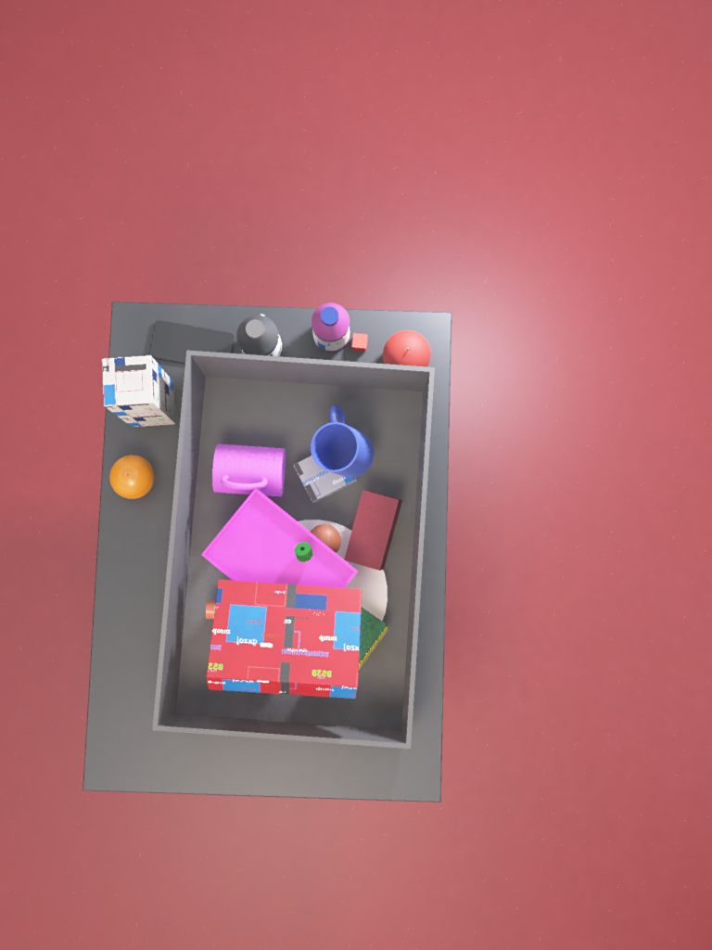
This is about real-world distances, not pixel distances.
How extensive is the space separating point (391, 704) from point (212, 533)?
0.425 metres

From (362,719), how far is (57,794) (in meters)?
0.971

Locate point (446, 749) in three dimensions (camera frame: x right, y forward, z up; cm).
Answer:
(20.7, 240.1, -62.8)

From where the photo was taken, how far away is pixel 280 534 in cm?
170.6

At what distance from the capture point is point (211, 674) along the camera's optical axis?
1584 mm

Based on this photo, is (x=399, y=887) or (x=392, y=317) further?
(x=399, y=887)

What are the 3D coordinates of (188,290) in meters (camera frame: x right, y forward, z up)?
(-0.403, 2.522, 0.443)

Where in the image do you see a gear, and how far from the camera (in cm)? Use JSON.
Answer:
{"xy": [303, 552], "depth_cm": 167.4}

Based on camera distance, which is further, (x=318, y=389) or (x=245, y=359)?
(x=318, y=389)

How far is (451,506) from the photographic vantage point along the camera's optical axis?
2.464 m

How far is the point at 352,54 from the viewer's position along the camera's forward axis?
8.500 ft

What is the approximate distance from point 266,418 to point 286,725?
0.525 metres

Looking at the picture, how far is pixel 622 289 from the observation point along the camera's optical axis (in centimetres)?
252.4

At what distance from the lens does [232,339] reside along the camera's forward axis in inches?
72.93

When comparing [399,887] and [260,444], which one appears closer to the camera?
[260,444]

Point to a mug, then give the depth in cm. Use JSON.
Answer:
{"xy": [248, 469], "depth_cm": 174.9}

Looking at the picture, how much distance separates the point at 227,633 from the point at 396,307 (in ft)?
3.758

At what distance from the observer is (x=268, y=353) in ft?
5.780

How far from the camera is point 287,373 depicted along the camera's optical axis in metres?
1.773
